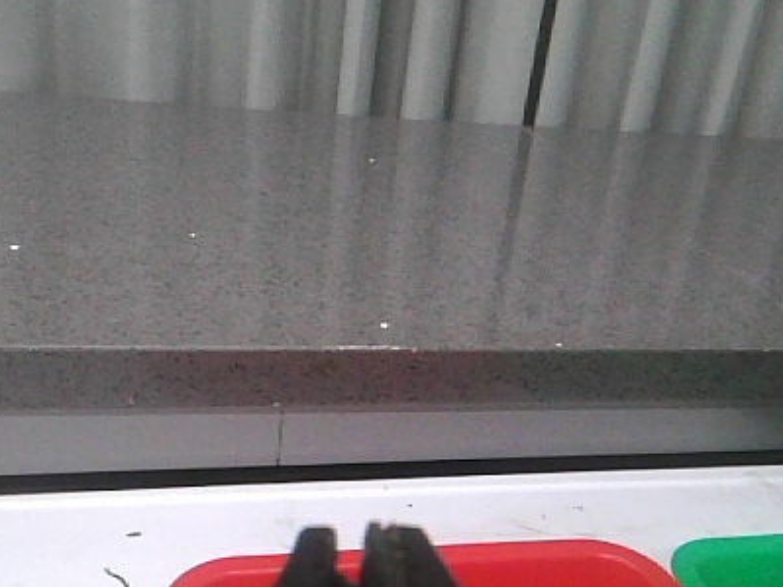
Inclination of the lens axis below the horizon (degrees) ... 21
